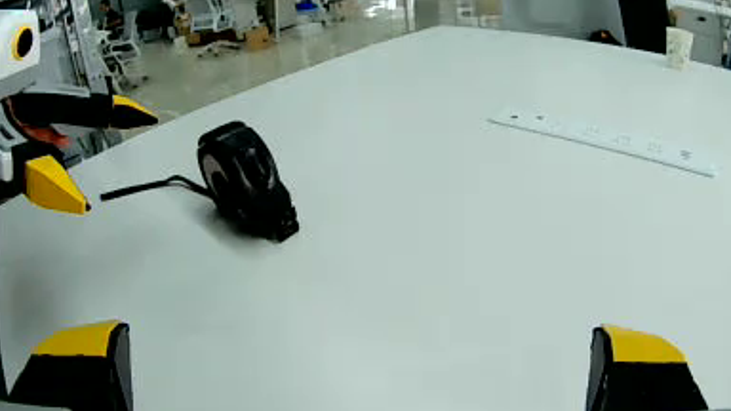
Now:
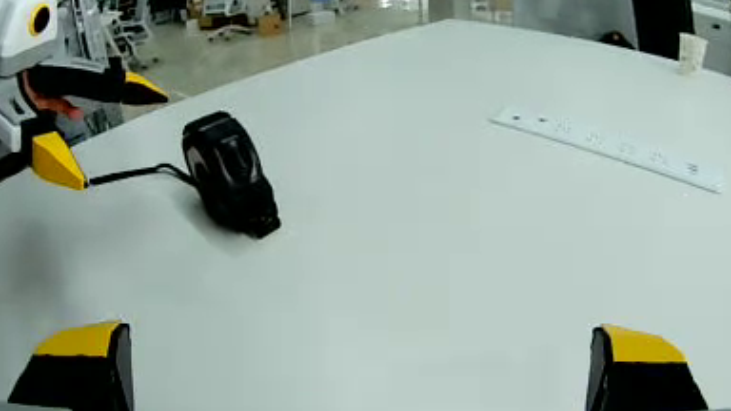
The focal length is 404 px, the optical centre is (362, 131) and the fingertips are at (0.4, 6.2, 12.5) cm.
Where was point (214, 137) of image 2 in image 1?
[232, 146]
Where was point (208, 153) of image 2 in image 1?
[226, 161]
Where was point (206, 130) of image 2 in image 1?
[223, 139]
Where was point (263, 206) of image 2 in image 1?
[282, 210]
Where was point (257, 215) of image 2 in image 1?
[277, 220]
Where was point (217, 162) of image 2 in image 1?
[236, 170]
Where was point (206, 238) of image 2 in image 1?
[224, 246]
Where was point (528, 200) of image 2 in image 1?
[532, 193]
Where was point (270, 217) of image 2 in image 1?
[289, 221]
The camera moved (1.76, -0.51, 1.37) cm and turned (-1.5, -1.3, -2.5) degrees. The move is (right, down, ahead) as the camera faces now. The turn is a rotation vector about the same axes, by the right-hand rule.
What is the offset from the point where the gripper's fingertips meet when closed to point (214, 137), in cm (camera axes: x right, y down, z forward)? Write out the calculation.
Same point in image 1: (232, 146)
Lens distortion: too large to triangulate
Depth by eye ~ 30.6 cm
Right of the camera ~ -11.8 cm
Down from the camera ~ 0.5 cm
Offset = (right, down, depth) - fingertips = (-11.8, 0.5, 30.6) - (0.4, 6.2, 12.5) = (-12.2, -5.7, 18.1) cm
Is that point where the fingertips would close? no
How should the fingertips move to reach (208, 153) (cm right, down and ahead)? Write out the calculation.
Same point in image 1: (226, 161)
Lens distortion: too large to triangulate
Depth by eye ~ 30.6 cm
Right of the camera ~ -12.3 cm
Down from the camera ~ 1.7 cm
Offset = (right, down, depth) - fingertips = (-12.3, 1.7, 30.6) - (0.4, 6.2, 12.5) = (-12.7, -4.5, 18.1) cm
Is that point where the fingertips would close? no
